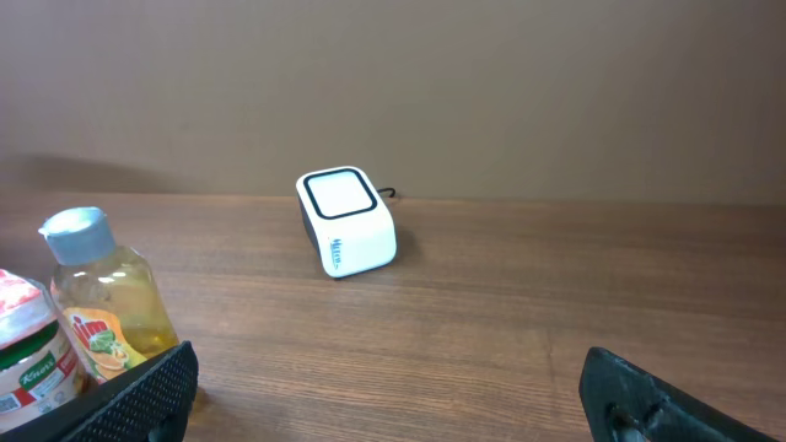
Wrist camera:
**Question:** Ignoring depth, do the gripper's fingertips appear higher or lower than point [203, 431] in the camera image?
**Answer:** higher

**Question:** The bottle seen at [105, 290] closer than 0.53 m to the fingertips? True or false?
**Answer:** true

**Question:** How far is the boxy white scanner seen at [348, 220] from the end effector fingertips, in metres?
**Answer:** around 0.351 m

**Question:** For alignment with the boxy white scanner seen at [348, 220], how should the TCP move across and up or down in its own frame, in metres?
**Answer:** left 0.047 m; down 0.112 m

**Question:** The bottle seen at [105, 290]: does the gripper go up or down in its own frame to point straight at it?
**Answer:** down

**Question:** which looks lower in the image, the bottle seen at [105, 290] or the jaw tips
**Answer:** the jaw tips

